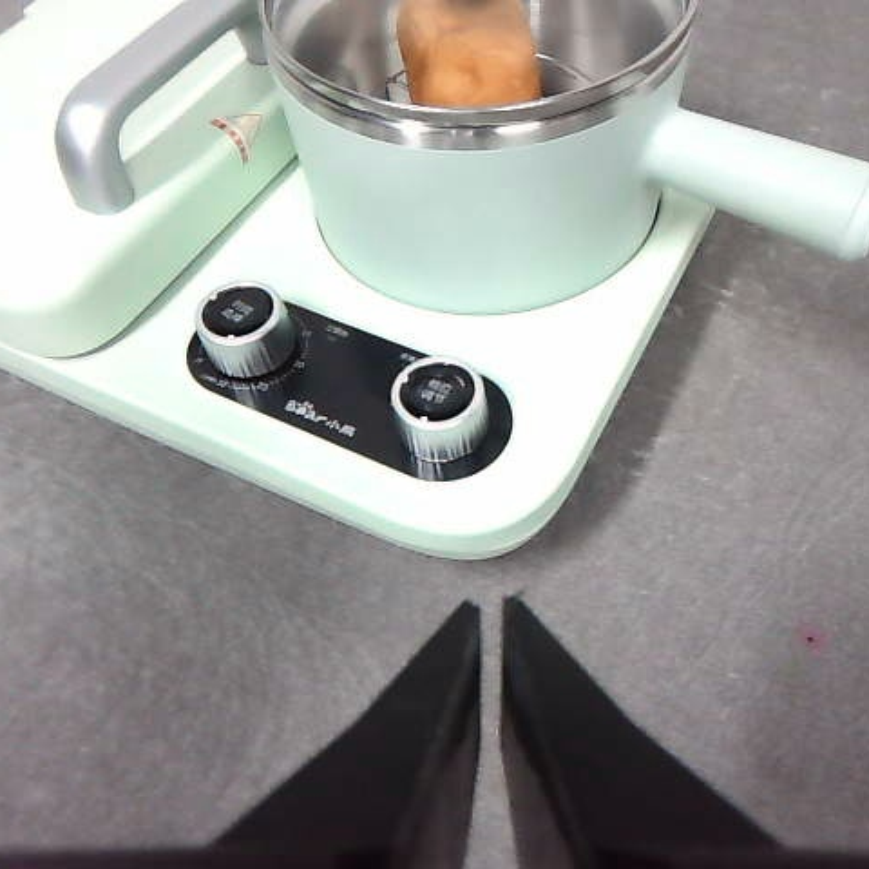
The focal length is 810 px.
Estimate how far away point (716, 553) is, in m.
0.325
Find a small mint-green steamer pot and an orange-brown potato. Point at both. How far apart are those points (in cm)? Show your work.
Small mint-green steamer pot: pixel (502, 209), depth ≈ 28.4 cm
Orange-brown potato: pixel (469, 53), depth ≈ 29.2 cm
Difference across the image ≈ 5.9 cm
Depth difference = 29.2 − 28.4 = 0.8 cm
Distance = √(difference across the image² + depth difference²) = √(5.9² + 0.8²) = 6.0 cm
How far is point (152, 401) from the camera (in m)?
0.309
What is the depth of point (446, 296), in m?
0.321
